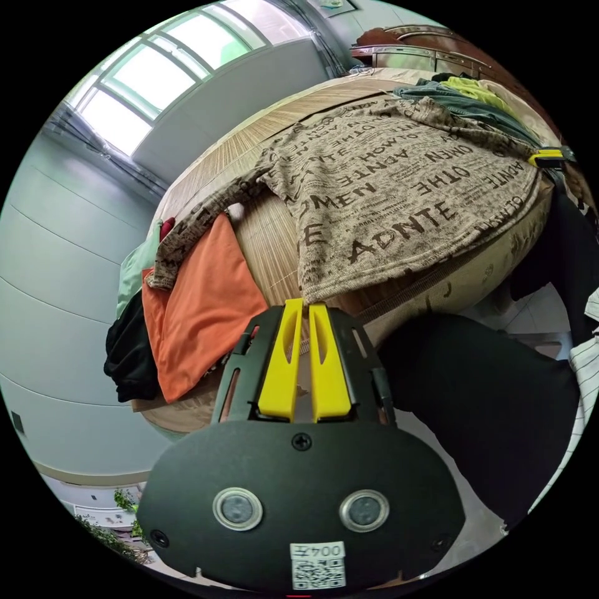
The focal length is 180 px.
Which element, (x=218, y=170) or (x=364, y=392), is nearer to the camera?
(x=364, y=392)

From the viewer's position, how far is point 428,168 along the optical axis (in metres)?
0.22

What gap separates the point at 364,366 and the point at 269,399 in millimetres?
45

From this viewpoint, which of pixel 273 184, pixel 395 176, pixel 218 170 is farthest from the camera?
pixel 218 170

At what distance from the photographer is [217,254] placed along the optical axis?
0.33 m

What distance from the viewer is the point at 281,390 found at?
68mm

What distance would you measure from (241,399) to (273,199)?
41.7 centimetres

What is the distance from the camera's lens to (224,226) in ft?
1.20

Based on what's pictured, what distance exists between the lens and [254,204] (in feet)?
1.29

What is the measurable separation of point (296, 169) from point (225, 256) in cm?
28.1

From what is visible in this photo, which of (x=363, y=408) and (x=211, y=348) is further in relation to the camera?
(x=211, y=348)

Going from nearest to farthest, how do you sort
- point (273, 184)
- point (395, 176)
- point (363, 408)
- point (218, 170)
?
1. point (363, 408)
2. point (395, 176)
3. point (273, 184)
4. point (218, 170)

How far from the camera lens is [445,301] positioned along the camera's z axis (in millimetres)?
192

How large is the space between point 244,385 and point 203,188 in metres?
0.92

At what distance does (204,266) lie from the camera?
0.33m

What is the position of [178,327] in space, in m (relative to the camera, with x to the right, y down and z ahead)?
(-0.255, 0.046, 0.305)

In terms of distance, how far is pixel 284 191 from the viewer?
1.088 ft

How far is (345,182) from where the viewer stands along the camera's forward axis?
28.3 centimetres

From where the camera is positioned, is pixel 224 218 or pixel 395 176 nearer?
pixel 395 176

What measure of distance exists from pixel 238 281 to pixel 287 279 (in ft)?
0.31

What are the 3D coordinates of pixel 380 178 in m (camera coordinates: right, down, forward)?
(0.144, -0.235, 0.259)

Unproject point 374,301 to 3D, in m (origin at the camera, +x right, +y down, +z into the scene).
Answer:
(0.093, -0.005, 0.218)

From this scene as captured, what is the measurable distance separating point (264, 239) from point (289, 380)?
12.48 inches
